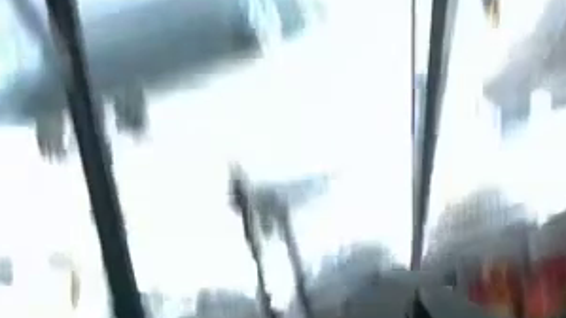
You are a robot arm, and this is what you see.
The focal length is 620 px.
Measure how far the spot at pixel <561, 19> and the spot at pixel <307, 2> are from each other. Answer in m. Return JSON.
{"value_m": 1.71}
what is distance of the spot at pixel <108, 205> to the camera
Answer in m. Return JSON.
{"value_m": 0.88}
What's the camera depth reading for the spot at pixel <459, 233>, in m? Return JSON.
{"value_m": 4.58}
